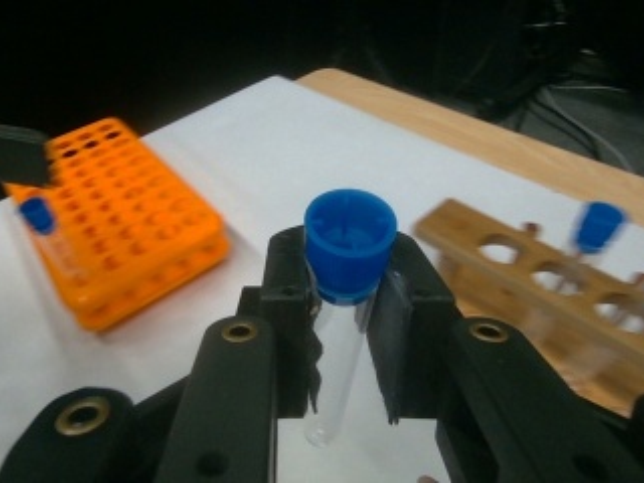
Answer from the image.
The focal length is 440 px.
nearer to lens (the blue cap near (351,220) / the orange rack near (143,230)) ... The blue cap.
